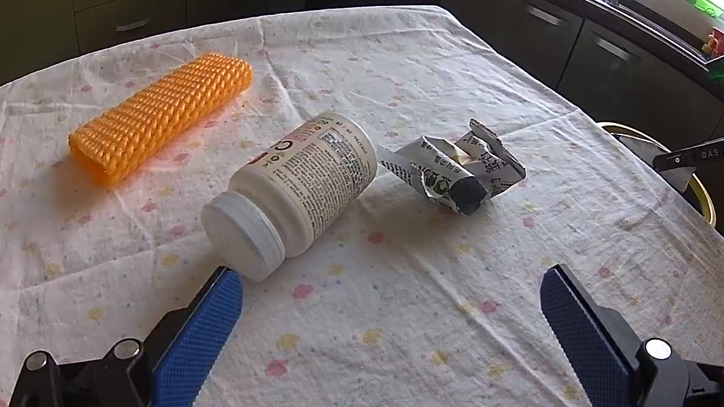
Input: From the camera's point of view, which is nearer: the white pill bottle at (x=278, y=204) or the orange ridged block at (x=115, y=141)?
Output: The white pill bottle.
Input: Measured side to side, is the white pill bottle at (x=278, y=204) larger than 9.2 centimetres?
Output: No.
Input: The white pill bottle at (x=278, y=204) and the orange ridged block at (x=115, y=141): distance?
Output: Approx. 11.8 centimetres.
